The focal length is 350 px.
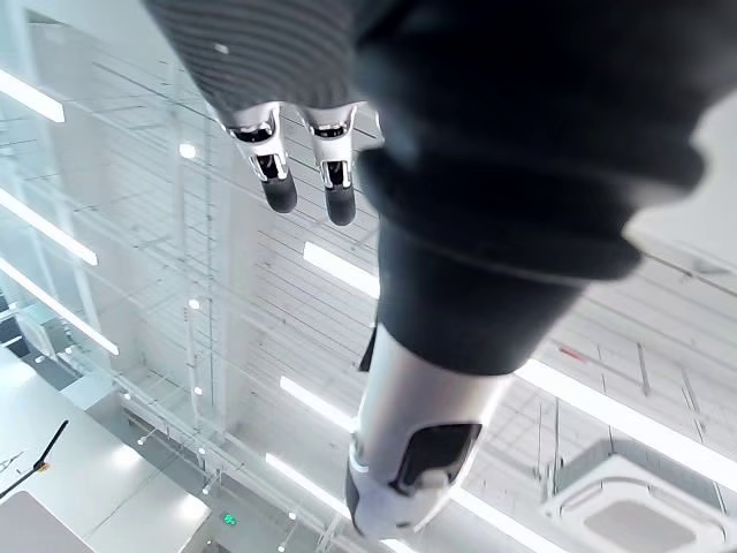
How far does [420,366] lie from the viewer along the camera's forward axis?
6.6 centimetres

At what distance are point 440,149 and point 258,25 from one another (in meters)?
0.034

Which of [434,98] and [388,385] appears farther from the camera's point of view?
[388,385]

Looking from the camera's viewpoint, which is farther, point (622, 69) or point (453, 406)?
point (453, 406)

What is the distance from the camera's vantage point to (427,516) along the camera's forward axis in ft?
0.410

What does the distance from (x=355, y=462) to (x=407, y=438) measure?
0.106 ft

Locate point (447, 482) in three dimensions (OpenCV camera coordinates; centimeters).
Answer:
(2.1, 6.2, 11.0)

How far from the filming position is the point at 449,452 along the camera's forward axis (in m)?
0.105

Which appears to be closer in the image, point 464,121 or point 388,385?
point 464,121

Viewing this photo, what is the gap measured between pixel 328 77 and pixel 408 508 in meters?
0.125

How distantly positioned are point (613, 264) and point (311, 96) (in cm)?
5.6

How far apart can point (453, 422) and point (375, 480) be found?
0.060m

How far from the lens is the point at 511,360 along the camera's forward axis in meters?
0.065

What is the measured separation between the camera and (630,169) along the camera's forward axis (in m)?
0.050

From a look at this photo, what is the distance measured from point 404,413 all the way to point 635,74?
66 mm

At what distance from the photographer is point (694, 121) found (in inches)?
1.96

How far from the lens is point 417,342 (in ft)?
0.210

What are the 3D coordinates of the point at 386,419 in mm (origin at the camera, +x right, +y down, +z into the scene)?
(1, 29, 75)

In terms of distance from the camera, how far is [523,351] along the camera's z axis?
6.5 cm

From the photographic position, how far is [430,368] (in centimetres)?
6.6

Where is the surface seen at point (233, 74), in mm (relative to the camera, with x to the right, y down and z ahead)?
(-26, -37, 62)
